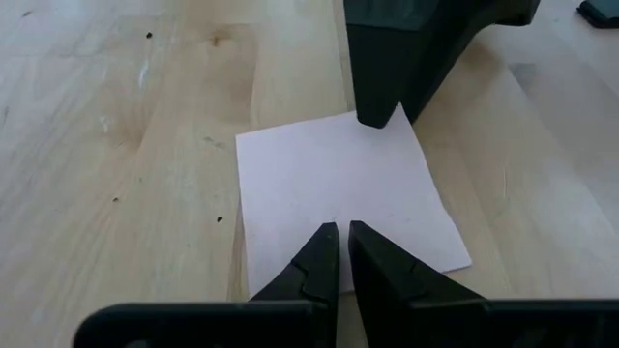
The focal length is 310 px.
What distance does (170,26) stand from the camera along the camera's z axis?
149 millimetres

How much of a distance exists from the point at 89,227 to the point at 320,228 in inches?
2.70

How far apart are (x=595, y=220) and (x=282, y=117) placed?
10.8 cm

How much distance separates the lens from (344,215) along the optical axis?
10.0 cm

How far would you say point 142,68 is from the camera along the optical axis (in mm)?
133

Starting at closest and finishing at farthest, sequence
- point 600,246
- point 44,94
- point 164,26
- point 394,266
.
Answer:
point 394,266 < point 600,246 < point 44,94 < point 164,26

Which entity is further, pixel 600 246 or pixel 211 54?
pixel 211 54

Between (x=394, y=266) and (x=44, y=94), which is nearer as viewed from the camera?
(x=394, y=266)

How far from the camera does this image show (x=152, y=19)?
153mm

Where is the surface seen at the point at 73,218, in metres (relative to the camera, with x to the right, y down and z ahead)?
(-0.071, 0.012, 0.093)

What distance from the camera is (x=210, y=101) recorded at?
0.403 feet

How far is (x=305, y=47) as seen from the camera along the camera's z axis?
0.449ft

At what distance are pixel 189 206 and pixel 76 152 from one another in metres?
0.050

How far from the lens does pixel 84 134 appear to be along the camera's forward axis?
0.115 metres

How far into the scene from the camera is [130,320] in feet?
0.117

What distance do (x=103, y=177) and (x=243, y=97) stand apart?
56 millimetres

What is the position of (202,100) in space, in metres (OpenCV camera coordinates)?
(-0.043, -0.030, 0.123)
